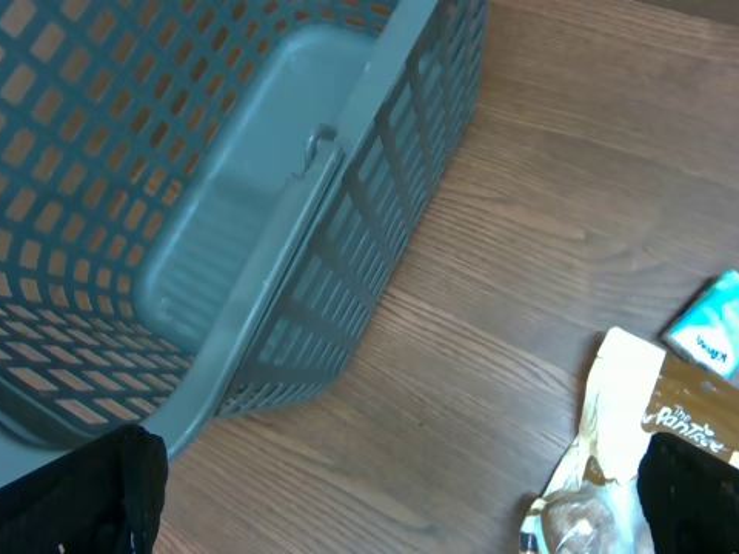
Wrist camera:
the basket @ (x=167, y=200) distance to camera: 49.1 centimetres.
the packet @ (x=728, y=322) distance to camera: 36.3 centimetres.
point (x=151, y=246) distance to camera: 49.3 centimetres.
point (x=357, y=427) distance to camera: 43.8 centimetres.
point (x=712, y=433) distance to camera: 33.4 centimetres.
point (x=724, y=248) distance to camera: 40.6 centimetres.
